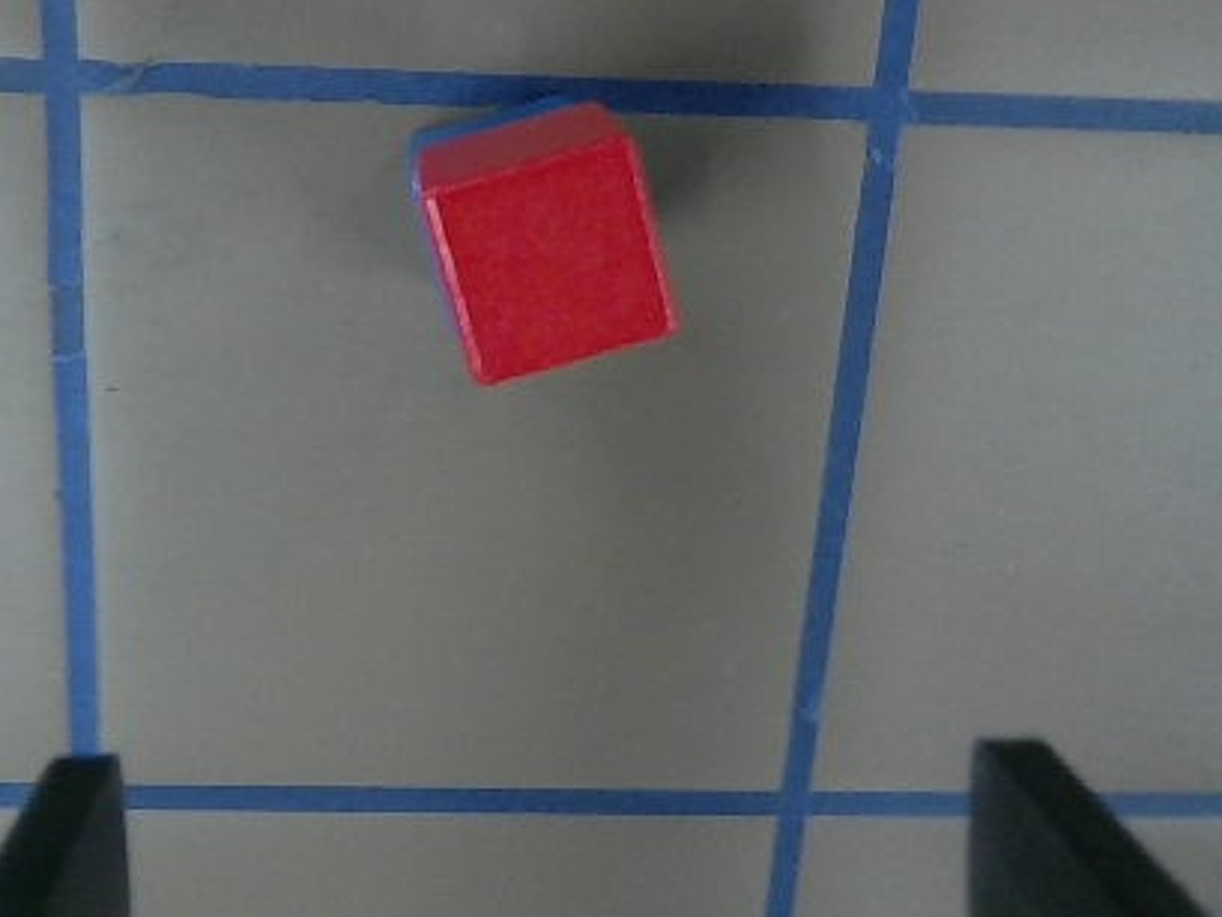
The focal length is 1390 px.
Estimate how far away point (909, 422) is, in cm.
43.1
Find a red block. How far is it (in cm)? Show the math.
Position in the image: (533, 195)
Opposite edges: (441, 263), (650, 211)
Apparent span = sqrt((650 - 441)^2 + (263 - 211)^2) = 215 px
Real span ≈ 4.9 cm
Distance from the camera = focal length * real span / apparent span = 1390 * 4.9 / 215 = 31.7 cm
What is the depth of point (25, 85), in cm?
39.2
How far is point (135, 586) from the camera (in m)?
0.438
